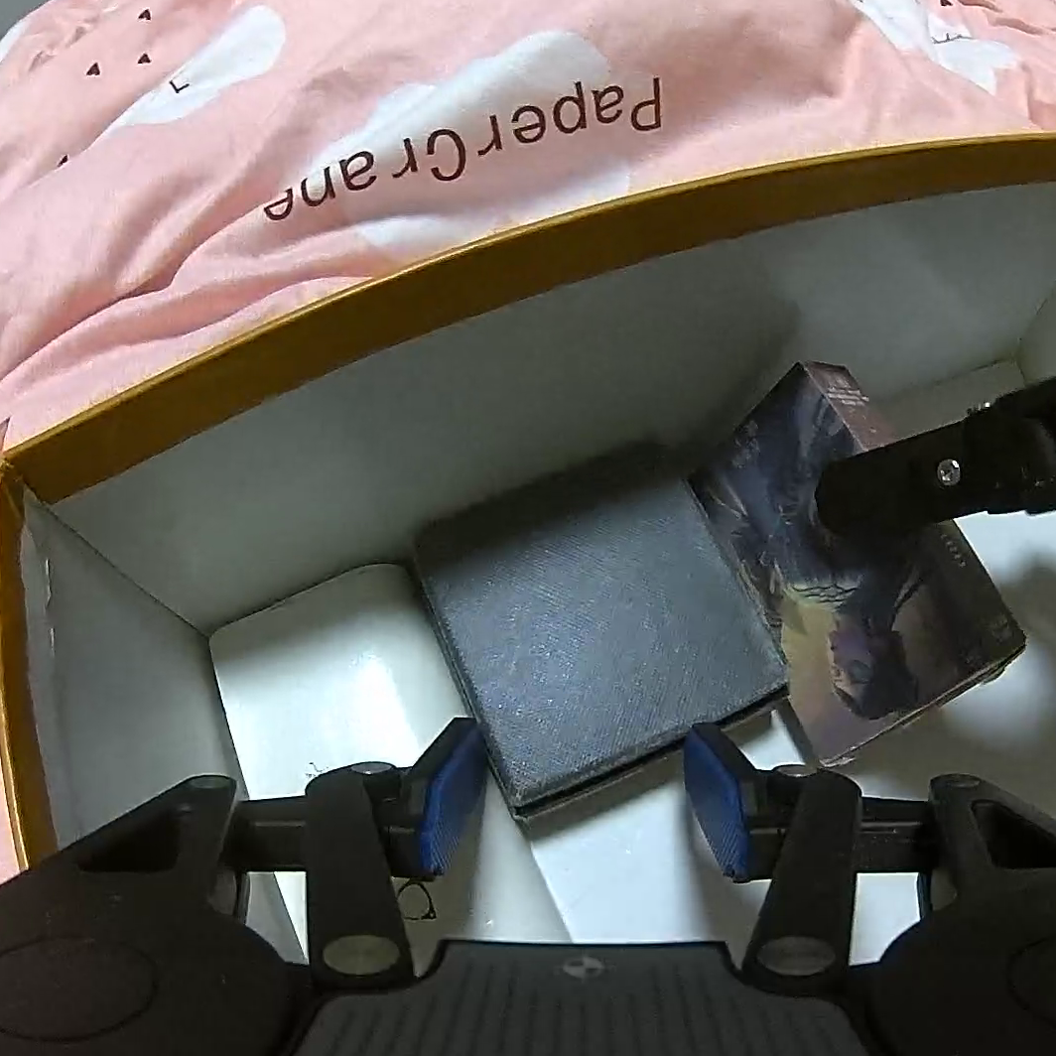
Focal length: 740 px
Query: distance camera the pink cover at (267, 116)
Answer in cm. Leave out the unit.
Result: 26.8
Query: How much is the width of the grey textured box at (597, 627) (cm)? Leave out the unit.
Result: 7.1
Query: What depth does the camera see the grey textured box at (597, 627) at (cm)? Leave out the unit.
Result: 17.5
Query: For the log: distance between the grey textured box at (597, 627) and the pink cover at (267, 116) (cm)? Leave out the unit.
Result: 27.7
